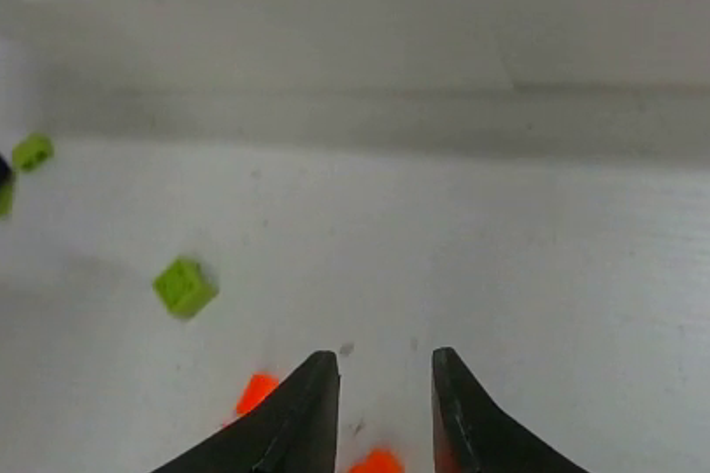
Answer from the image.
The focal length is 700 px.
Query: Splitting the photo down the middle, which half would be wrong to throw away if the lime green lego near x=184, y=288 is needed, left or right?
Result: left
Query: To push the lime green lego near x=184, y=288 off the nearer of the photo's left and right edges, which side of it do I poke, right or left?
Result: right
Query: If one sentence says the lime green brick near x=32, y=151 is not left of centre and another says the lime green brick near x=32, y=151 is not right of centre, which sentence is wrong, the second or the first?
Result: the first
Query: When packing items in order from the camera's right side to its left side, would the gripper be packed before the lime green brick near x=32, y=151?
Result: yes
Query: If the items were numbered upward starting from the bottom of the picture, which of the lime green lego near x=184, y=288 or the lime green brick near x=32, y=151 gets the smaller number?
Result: the lime green lego
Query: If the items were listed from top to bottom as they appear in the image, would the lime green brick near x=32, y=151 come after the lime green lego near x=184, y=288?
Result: no
